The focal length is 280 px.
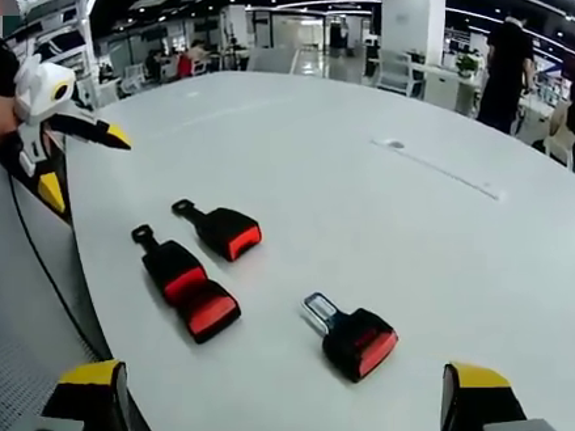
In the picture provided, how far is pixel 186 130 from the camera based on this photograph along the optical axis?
0.694 metres

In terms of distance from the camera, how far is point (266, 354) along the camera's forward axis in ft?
0.704

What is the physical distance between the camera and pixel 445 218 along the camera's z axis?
385mm

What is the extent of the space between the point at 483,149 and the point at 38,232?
1082 mm

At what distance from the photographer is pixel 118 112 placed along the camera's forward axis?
1089 mm

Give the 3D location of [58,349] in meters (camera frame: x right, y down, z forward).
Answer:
(-0.226, 0.123, 0.178)

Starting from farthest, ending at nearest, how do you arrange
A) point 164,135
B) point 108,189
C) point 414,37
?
point 414,37, point 164,135, point 108,189

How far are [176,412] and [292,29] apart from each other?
5.133 metres

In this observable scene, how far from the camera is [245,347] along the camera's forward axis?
21.9cm

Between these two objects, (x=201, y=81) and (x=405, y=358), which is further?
(x=201, y=81)

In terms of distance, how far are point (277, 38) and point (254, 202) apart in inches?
189.15

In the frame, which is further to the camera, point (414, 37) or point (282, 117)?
point (414, 37)

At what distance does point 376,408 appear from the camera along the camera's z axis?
0.172 metres

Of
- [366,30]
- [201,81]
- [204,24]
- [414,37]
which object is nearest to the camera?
[201,81]

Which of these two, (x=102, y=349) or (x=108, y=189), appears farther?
(x=108, y=189)

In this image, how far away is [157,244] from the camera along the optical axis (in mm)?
327

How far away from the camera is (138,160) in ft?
1.860

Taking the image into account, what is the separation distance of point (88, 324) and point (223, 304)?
169mm

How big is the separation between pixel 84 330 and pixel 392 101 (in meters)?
1.135

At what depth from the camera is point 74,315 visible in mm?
236

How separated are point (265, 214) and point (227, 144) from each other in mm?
280

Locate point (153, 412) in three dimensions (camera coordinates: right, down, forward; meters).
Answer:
(-0.108, 0.155, 0.162)

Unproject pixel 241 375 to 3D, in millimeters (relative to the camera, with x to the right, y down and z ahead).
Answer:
(-37, 130, 197)
